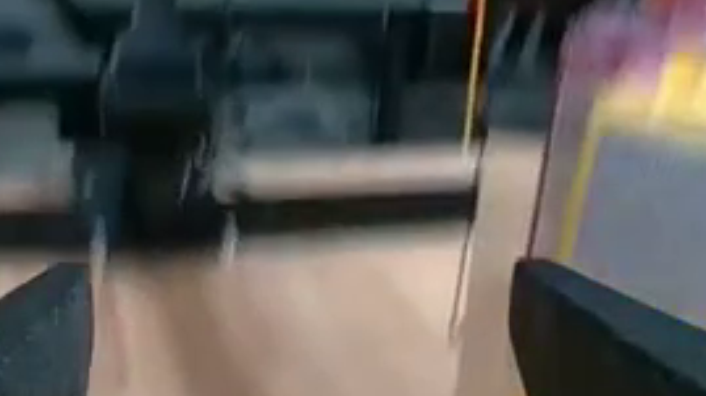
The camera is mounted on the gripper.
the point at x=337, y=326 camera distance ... 62 cm
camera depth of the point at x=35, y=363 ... 8 cm
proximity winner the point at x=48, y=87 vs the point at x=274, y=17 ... the point at x=48, y=87
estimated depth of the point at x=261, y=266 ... 69 cm
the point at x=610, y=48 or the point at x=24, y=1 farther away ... the point at x=24, y=1
